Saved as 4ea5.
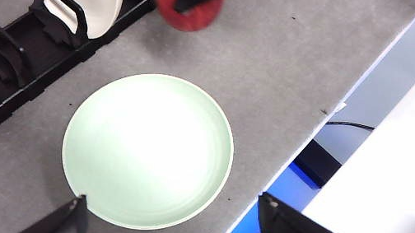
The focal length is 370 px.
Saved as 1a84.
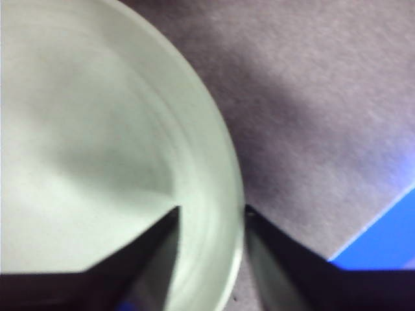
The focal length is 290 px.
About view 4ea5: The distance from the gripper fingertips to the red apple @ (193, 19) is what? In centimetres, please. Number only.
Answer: 37.1
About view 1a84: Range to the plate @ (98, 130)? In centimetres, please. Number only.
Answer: 14.8
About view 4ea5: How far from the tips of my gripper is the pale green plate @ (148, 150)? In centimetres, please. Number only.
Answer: 32.6
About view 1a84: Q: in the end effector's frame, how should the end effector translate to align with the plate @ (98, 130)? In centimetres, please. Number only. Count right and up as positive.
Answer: (-5.7, 3.2)
